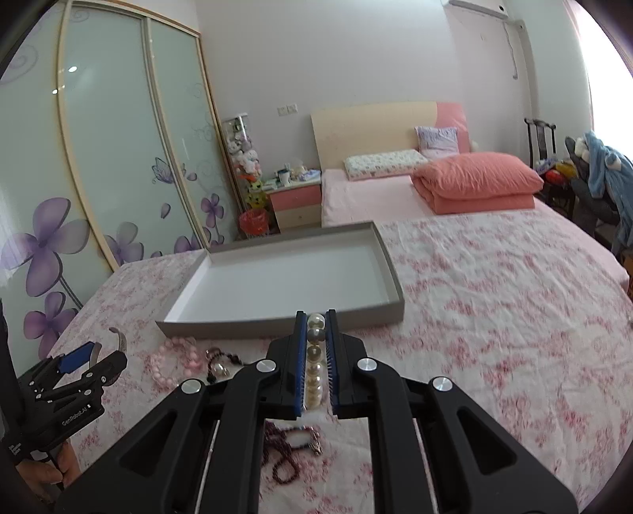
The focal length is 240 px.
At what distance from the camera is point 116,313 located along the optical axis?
0.370 meters

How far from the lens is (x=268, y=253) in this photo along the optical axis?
44.3 cm

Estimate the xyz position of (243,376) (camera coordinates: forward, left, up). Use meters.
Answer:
(0.066, 0.022, -0.037)

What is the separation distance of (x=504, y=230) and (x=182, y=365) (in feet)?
1.867

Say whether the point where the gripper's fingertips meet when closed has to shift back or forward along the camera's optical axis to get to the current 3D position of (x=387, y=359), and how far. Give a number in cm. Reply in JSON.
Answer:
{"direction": "forward", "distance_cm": 9.1}

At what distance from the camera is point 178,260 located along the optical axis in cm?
51.7

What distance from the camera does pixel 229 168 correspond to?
2186 mm

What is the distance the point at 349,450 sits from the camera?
150mm

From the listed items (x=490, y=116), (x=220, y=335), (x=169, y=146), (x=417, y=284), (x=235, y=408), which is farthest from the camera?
(x=490, y=116)

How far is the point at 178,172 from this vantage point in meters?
1.401

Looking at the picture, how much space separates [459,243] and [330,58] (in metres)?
2.174

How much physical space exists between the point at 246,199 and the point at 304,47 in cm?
156.4

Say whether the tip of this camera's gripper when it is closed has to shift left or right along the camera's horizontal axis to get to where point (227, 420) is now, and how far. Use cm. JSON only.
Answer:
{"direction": "left", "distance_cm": 2.3}

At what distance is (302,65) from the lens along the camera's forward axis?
1.697 meters

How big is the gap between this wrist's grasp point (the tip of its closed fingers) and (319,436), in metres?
0.121

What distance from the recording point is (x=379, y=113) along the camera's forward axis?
185.1cm

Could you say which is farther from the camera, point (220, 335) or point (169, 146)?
point (169, 146)

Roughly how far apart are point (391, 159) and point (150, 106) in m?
1.826

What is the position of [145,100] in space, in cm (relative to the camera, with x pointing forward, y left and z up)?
(102.8, 109.2, 100.2)

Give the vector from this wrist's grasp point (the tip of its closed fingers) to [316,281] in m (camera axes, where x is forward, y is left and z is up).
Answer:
(0.222, 0.000, 0.001)

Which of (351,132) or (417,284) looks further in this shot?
(351,132)

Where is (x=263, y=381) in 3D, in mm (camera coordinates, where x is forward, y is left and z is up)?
(67, 16, -38)

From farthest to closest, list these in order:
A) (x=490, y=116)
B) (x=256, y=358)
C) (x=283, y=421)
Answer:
(x=490, y=116) → (x=256, y=358) → (x=283, y=421)

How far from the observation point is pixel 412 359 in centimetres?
21.2

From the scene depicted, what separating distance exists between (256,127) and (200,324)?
2.224 meters

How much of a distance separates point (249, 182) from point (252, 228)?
1.516 feet

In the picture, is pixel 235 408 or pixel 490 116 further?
pixel 490 116
